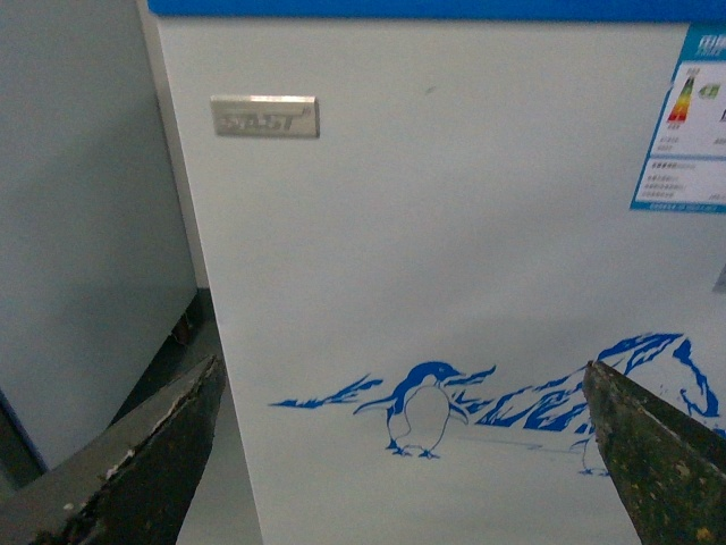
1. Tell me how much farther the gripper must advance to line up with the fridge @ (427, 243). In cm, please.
About 22 centimetres, forward only.
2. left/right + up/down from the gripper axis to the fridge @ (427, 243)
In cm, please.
Shift 4 centimetres to the right and 7 centimetres down.
